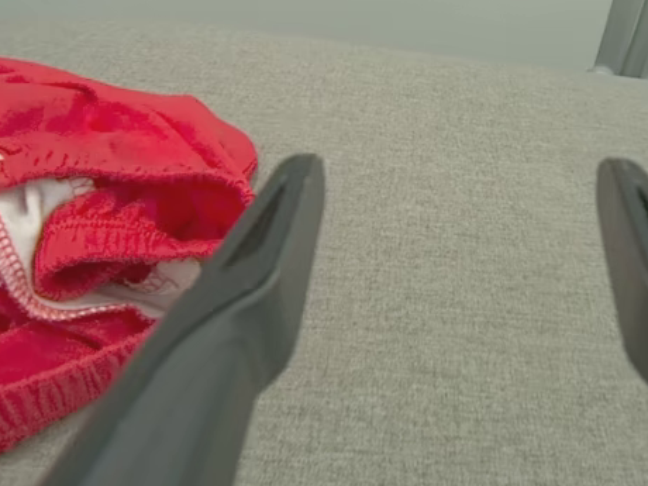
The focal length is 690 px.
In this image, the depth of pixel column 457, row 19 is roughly 27.5 inches.
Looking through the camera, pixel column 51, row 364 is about 8.5 inches away.
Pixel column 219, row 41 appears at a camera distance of 16.6 inches.
